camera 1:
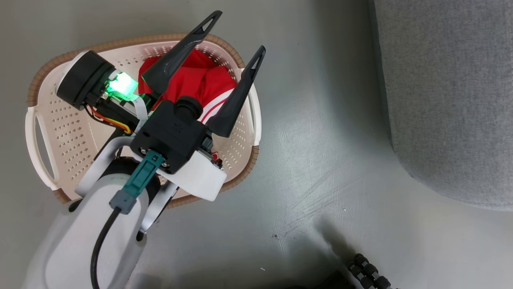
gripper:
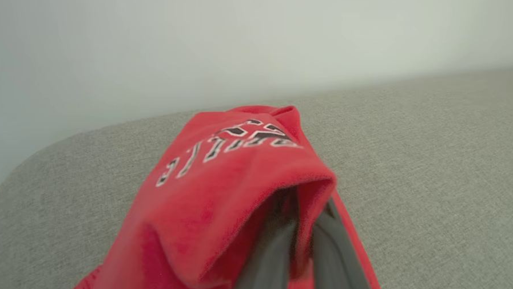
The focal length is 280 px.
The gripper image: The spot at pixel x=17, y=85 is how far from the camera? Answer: 10.7 inches.
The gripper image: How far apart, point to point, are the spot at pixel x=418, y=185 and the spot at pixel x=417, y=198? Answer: 0.6 inches.
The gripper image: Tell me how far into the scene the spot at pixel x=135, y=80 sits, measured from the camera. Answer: 11.7 inches.
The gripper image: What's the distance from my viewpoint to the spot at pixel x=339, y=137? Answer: 11.1 inches.
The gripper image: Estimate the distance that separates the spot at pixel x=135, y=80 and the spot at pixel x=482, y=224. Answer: 14.0 inches.
